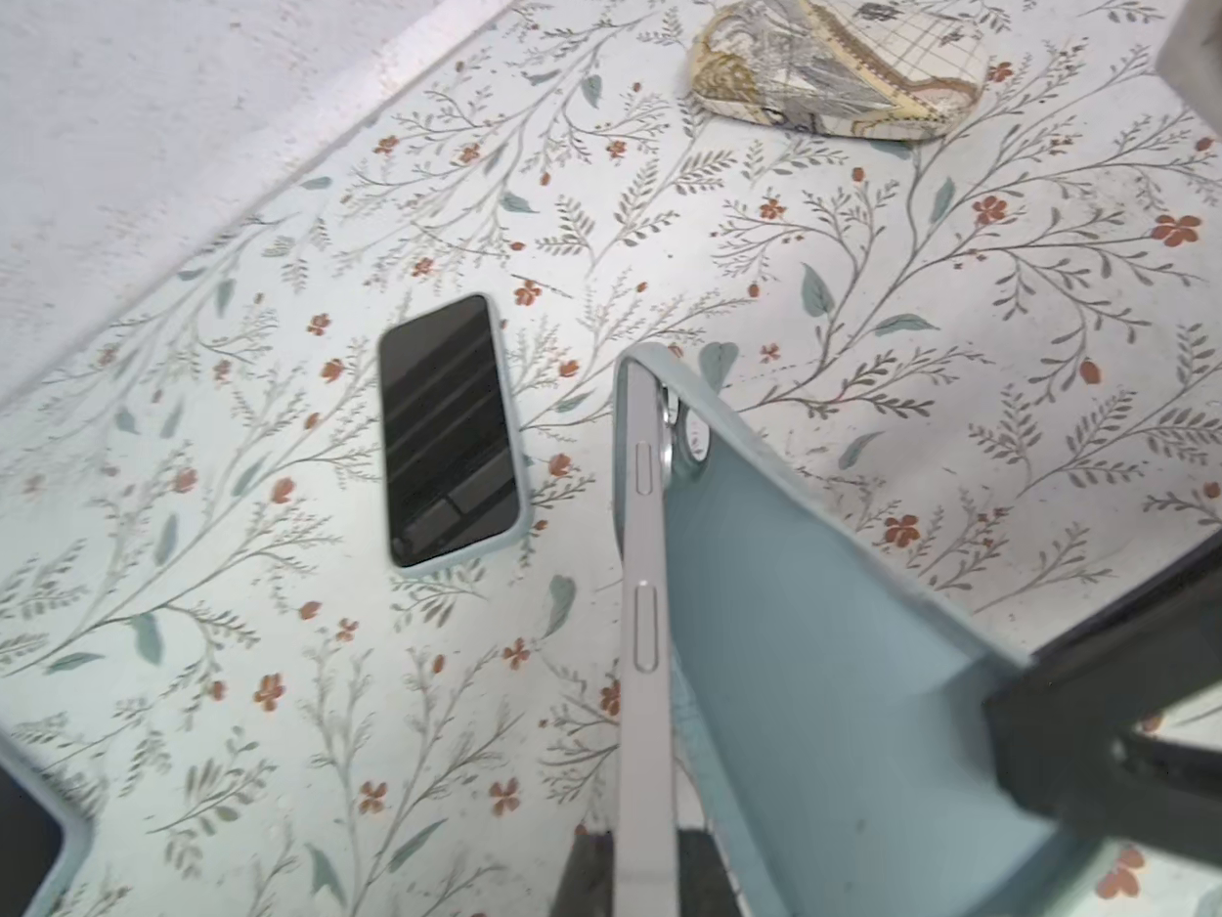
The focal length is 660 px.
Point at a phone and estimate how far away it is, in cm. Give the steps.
Location: (448, 414)
Edge pixels: (383, 443), (516, 422)
Apparent size = √((516 - 383)² + (443 - 422)²) = 135 px
Actual size ≈ 7.3 cm
Distance = focal length × actual size / apparent size = 660 × 7.3 / 135 = 35.7 cm
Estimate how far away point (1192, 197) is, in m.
0.291
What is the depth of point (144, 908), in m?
0.290
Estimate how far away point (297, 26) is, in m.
0.467
